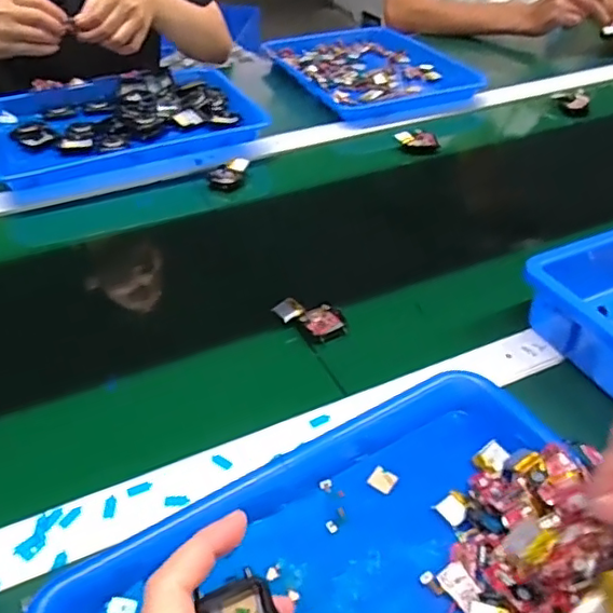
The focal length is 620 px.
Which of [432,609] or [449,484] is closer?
[432,609]

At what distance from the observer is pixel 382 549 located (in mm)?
376

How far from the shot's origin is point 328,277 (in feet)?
6.431

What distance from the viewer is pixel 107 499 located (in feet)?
1.319

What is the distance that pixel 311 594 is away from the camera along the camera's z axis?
0.355 metres

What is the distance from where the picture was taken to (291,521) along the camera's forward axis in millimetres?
389

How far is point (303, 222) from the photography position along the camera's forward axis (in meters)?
1.912

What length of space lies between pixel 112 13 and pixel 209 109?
0.167m

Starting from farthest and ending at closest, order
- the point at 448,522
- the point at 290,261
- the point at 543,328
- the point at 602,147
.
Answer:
the point at 290,261 → the point at 602,147 → the point at 543,328 → the point at 448,522

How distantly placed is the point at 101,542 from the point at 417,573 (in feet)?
0.629

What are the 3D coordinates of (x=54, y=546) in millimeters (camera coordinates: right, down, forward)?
(-154, 147, 379)

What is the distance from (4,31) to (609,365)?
757mm

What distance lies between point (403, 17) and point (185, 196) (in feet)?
2.125

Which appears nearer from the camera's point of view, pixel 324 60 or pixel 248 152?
pixel 248 152

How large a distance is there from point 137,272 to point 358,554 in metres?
0.910

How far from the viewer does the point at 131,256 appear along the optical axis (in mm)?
1169

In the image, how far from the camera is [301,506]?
1.301 feet

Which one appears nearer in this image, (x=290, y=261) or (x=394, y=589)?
(x=394, y=589)

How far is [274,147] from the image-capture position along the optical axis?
30.63 inches

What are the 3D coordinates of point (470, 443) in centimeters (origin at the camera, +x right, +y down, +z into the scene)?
(11.3, 9.4, 42.9)

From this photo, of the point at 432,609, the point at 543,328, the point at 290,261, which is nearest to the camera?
the point at 432,609

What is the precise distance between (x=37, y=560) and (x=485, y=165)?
1.440 meters

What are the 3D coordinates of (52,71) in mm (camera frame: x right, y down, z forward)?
(-374, -345, 903)
